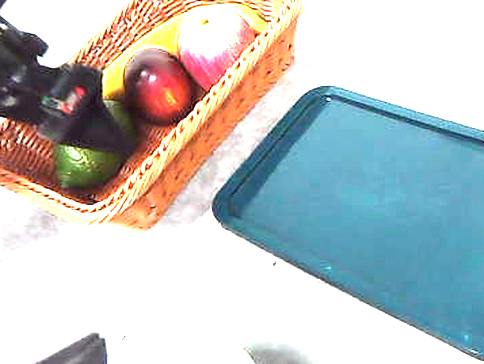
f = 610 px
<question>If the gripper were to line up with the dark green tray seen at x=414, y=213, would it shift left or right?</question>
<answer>right</answer>
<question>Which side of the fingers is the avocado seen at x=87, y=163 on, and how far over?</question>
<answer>left 201 millimetres</answer>
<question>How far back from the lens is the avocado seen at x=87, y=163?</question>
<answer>approx. 505 millimetres</answer>
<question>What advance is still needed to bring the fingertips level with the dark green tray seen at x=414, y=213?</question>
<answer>approx. 305 millimetres</answer>
